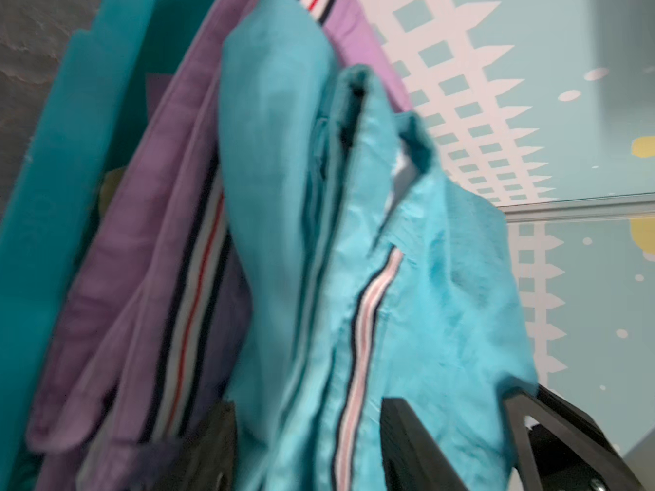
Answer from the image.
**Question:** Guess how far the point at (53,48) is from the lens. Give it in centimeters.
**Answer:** 16.4 centimeters

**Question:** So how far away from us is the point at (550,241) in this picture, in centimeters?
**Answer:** 76.9 centimeters

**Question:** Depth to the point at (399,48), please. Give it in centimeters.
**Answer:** 36.8 centimeters

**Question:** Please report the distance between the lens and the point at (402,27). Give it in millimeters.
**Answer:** 342 millimeters

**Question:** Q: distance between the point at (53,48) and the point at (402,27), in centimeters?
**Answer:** 30.9 centimeters

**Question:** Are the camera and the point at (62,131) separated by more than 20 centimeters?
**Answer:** no

